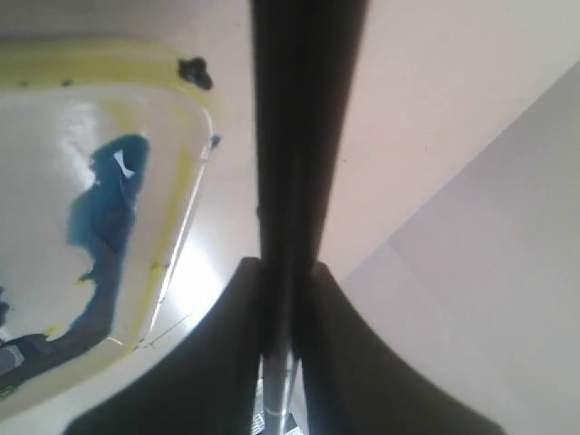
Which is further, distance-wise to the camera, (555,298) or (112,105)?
(555,298)

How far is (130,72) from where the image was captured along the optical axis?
9.2 centimetres

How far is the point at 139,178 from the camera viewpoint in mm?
126

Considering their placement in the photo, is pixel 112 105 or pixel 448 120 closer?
pixel 112 105

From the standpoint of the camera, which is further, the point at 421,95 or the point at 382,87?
the point at 421,95

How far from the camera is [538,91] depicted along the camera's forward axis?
34.6 centimetres

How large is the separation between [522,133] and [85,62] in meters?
0.421

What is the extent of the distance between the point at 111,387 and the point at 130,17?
0.274 m

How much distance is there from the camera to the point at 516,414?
0.467 metres

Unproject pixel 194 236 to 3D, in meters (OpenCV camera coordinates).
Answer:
(-0.038, 0.015, 0.180)

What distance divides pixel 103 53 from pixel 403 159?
0.714ft

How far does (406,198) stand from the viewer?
14.93 inches

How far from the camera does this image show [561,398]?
431 millimetres

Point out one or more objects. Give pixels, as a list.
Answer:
- brush (292, 181)

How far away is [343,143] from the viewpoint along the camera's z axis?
0.652ft

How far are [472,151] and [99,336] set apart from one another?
33.0 cm

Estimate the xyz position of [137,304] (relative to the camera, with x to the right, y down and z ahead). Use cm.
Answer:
(-6.4, 4.5, 18.8)

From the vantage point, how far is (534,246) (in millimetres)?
428
